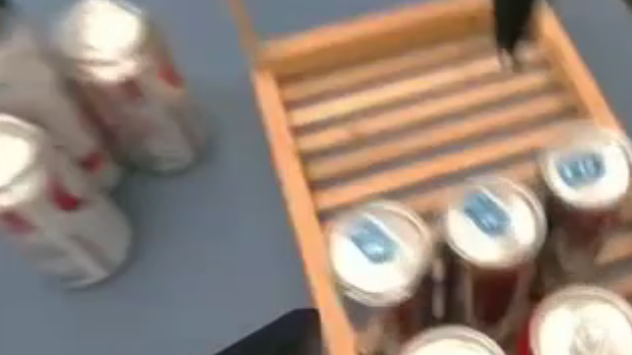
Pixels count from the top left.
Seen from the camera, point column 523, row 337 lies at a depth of 29.6 centimetres.
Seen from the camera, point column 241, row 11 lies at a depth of 51.7 centimetres.
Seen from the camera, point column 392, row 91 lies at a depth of 54.0 centimetres.
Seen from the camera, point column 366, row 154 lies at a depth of 50.6 centimetres.
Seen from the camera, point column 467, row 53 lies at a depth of 56.1 centimetres.
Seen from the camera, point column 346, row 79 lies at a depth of 55.6 centimetres.
